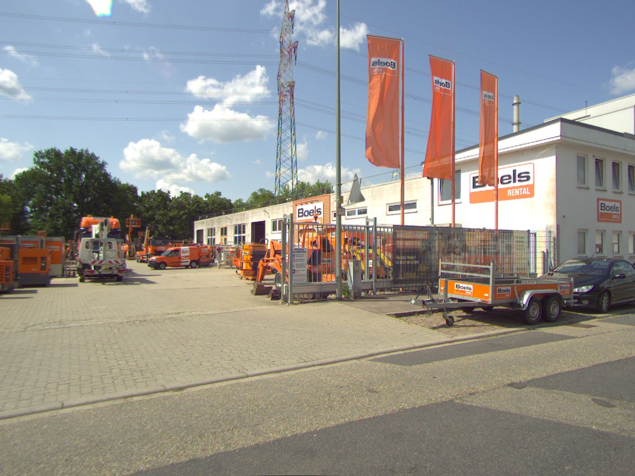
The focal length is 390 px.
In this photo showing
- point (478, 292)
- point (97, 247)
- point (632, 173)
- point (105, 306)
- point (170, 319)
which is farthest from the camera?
point (632, 173)

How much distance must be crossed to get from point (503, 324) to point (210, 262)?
100ft

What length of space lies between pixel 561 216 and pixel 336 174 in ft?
37.2

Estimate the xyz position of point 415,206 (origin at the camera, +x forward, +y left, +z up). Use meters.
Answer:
(22.61, -5.54, 1.74)

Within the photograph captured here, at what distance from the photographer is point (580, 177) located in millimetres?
17294

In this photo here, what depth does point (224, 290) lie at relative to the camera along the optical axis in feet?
54.0

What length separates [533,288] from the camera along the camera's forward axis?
8.99 metres

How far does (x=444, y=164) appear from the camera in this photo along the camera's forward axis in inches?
564

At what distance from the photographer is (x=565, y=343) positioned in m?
7.08

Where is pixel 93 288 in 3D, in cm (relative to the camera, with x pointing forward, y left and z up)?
(1764, 1045, -226)

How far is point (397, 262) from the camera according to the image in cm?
1223

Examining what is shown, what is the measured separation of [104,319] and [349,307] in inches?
233

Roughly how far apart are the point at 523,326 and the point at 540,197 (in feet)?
32.5

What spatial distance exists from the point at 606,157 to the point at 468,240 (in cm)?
971

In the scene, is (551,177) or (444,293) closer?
(444,293)

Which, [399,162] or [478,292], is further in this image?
[399,162]

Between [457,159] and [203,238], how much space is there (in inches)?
1670

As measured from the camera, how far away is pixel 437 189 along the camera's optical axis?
2114cm

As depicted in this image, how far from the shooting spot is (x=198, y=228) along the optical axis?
5672 cm

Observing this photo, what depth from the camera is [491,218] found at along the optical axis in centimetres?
1849

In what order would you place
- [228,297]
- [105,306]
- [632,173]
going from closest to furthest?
1. [105,306]
2. [228,297]
3. [632,173]

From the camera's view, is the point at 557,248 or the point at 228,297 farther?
the point at 557,248

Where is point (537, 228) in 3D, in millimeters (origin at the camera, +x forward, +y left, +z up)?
(16753, -9101, 369)
